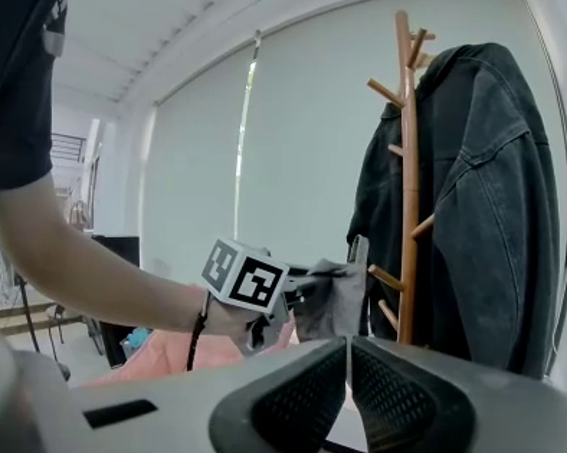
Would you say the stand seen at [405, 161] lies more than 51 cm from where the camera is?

no

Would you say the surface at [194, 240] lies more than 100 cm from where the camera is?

yes

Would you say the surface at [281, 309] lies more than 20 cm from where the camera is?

yes

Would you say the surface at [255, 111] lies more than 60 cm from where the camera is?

yes

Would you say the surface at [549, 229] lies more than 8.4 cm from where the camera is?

yes

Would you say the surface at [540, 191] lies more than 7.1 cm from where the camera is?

yes

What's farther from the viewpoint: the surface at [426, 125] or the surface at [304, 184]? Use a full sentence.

Comparing the surface at [304, 184] and the surface at [426, 125], the more distant object is the surface at [304, 184].

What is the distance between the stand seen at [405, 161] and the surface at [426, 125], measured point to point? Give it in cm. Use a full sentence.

Measured point to point, the stand seen at [405, 161] and the surface at [426, 125] are 8.9 cm apart.

